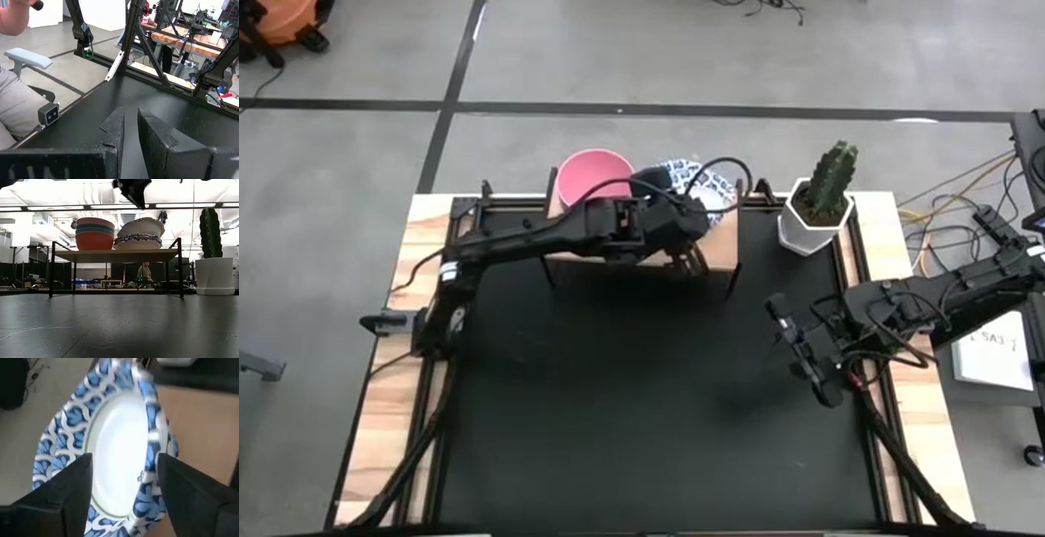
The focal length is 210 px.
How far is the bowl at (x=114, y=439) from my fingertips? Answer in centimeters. About 15.2 centimetres
